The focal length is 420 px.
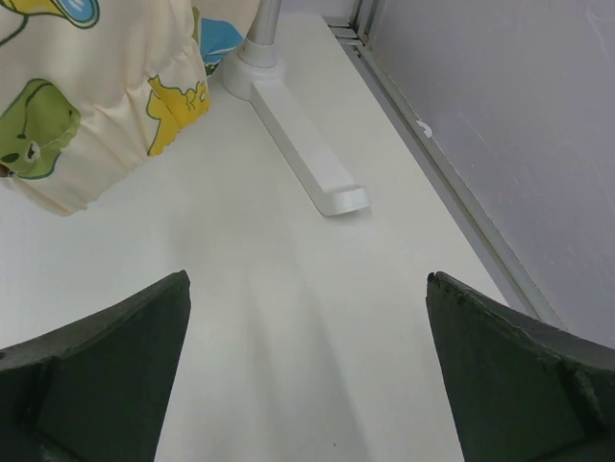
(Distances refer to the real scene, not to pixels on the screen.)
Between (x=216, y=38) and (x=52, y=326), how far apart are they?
0.710 ft

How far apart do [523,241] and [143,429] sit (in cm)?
36.3

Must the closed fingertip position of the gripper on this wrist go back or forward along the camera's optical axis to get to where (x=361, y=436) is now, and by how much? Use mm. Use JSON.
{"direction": "forward", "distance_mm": 69}

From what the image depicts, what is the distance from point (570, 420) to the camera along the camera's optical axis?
66 mm

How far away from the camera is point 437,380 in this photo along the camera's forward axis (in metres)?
0.248

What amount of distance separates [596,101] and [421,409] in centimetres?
25.6

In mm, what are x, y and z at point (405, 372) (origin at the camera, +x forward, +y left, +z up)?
(247, -59, -85)

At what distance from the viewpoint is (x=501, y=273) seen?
34.8cm

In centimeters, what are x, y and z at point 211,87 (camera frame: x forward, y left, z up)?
(38.5, 8.9, 13.3)

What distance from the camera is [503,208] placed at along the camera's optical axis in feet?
1.290

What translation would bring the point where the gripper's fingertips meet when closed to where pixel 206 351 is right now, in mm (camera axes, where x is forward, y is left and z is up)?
(80, 56, -49)

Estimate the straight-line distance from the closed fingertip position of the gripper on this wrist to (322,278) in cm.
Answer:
13.0

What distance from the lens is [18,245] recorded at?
248 millimetres

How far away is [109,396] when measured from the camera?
0.295ft

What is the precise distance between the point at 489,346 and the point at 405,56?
483 millimetres

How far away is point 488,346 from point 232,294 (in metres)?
0.183

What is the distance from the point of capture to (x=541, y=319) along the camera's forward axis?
0.329 meters

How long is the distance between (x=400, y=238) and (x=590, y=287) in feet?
0.519

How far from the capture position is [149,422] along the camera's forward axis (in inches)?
4.42

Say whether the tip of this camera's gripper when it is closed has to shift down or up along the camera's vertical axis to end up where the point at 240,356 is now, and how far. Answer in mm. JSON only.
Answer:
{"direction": "down", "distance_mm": 53}

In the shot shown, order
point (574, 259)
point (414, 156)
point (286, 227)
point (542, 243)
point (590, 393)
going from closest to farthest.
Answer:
1. point (590, 393)
2. point (286, 227)
3. point (574, 259)
4. point (542, 243)
5. point (414, 156)

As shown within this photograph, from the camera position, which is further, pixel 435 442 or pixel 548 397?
pixel 435 442

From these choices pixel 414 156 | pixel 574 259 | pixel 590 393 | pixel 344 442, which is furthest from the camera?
pixel 414 156

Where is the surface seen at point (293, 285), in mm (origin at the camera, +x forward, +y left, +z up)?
(270, 9, -35)

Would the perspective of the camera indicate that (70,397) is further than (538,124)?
No

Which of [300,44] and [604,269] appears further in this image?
[300,44]

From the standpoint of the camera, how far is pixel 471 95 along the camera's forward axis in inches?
16.39
